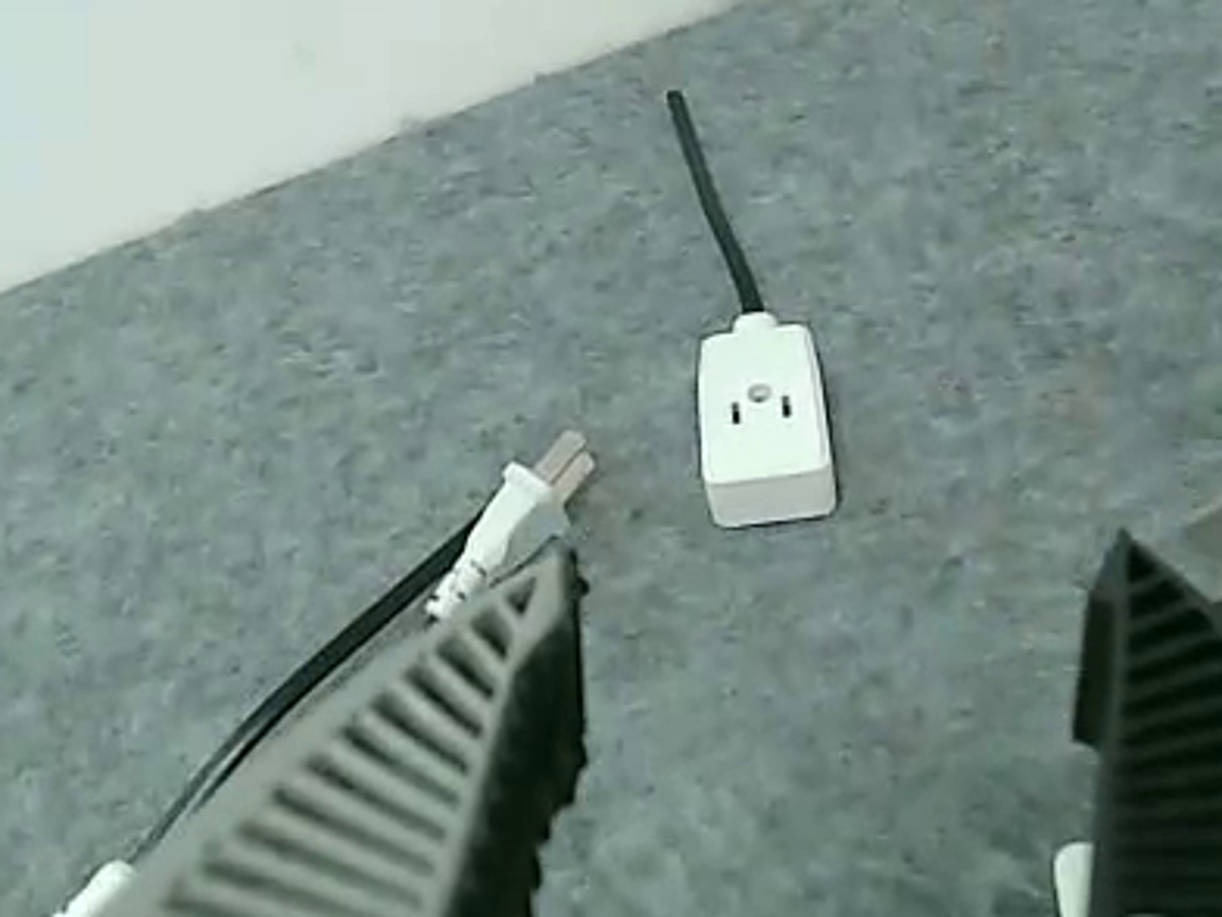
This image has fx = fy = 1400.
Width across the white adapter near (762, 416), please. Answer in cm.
2.9 centimetres

